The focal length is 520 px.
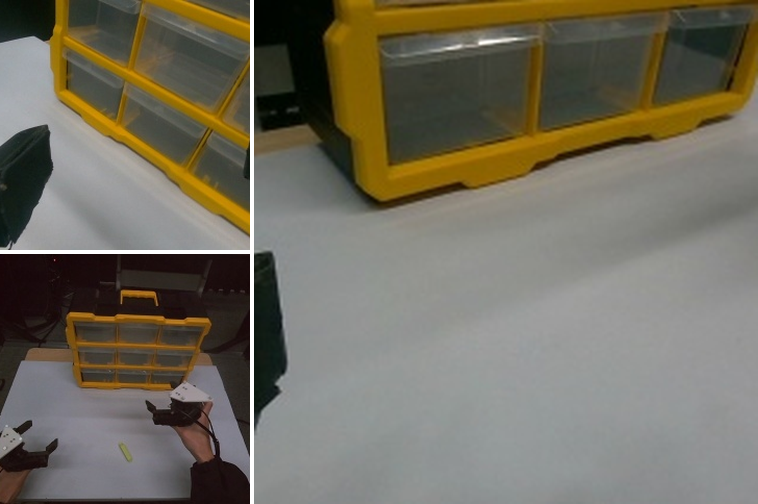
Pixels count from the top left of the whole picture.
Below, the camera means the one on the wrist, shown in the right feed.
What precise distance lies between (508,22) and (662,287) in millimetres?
190

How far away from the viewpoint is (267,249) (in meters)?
0.299

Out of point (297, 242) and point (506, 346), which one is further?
point (297, 242)

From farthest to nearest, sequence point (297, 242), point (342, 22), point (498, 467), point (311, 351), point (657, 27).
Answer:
point (657, 27) > point (297, 242) > point (342, 22) > point (311, 351) > point (498, 467)

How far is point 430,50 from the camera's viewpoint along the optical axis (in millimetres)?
300

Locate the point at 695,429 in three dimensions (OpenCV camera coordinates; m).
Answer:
(0.078, 0.074, 0.214)

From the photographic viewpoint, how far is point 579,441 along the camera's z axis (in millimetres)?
206

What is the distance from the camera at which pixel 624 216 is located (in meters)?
0.351

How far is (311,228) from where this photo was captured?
32.0cm

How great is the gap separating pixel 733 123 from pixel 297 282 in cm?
42.9

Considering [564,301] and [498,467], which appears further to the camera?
[564,301]

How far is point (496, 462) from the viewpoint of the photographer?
19.6 cm

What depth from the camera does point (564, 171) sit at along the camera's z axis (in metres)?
0.402

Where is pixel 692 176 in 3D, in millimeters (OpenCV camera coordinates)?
(146, -59, 408)

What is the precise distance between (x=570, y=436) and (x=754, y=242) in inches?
7.89

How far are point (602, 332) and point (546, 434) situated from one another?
6.9cm

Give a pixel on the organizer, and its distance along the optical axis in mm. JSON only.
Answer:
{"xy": [461, 88], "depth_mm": 339}

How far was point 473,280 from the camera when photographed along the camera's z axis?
0.287m
